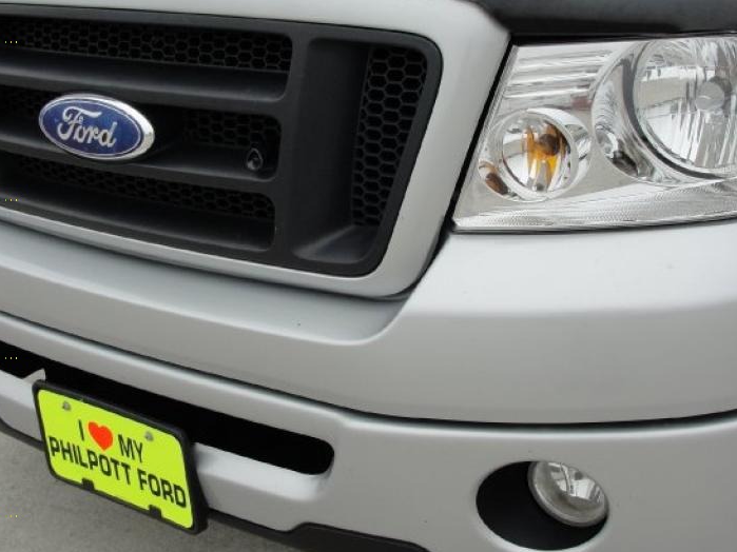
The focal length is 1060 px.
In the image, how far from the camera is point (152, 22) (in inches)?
61.1

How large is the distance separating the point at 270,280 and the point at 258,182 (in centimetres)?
15

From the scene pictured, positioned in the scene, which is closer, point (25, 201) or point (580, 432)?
point (580, 432)

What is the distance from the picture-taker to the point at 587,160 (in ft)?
4.64

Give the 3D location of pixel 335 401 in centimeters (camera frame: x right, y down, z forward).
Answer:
(-5, 18, 149)

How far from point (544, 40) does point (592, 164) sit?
18cm

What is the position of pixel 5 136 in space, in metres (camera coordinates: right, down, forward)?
(-0.63, -0.24, 1.82)

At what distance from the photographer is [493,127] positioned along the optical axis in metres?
1.41

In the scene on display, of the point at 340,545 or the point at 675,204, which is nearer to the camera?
the point at 675,204

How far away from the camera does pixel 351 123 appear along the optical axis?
147 cm

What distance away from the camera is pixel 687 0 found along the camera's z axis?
1328 millimetres

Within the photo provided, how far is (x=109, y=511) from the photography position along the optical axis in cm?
238

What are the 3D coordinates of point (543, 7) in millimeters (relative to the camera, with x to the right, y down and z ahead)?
(220, -337, 1332)

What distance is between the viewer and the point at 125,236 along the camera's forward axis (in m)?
1.70

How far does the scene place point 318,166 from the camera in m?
1.48

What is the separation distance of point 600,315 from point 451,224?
0.78 ft

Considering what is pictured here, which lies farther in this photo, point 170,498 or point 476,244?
point 170,498

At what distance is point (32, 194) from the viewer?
1.86 m

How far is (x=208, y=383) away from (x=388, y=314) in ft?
1.05

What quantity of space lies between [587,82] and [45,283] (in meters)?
0.93

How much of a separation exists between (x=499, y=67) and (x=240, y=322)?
514mm
